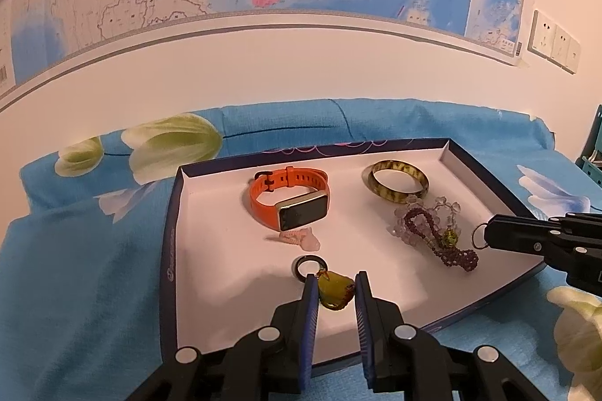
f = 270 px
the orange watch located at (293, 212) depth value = 0.198 meters
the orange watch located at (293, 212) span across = 0.061 meters
